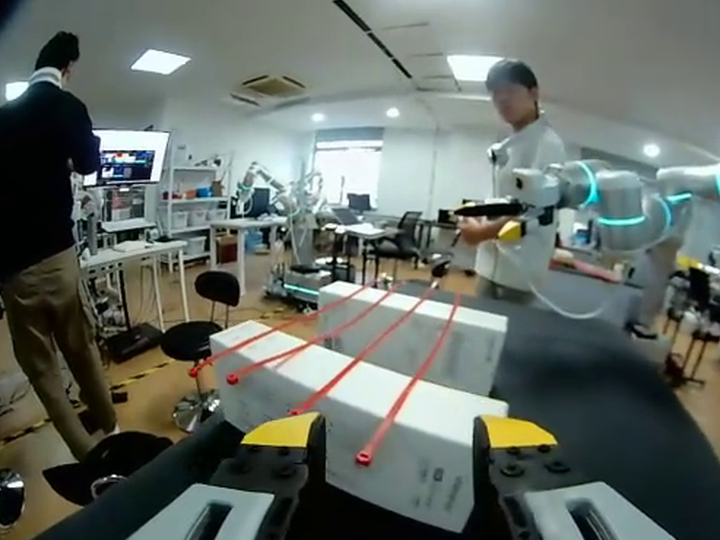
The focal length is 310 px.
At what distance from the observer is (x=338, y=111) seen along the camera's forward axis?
14.986ft

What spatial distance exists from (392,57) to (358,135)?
9.527ft

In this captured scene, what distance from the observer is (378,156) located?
18.014ft

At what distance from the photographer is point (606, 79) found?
1.896 metres

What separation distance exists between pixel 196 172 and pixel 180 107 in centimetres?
109.7

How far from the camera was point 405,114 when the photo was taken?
4467 millimetres

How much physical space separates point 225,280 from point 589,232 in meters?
5.230

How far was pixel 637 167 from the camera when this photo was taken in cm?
346.9

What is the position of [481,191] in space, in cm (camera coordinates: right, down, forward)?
(201.4, -134.9, 483.9)

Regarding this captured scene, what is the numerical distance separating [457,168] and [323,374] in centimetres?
530.7

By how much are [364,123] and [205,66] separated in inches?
123.06

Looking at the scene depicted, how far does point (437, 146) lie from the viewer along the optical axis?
500.8cm

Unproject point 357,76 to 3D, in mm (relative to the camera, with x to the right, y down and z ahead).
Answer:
(-115, -2404, 3316)

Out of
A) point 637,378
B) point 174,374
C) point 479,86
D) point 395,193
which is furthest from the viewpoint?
point 395,193

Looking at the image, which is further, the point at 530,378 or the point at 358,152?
the point at 358,152

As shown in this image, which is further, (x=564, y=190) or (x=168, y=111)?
(x=168, y=111)

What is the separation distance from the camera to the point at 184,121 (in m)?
3.742

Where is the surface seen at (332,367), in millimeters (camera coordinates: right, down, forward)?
(-25, 83, 257)

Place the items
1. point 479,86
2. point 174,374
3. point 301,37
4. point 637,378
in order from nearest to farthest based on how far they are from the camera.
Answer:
point 637,378, point 174,374, point 301,37, point 479,86

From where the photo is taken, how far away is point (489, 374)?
0.371 m

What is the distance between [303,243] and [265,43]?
84.33 inches

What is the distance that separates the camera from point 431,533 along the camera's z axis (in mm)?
183
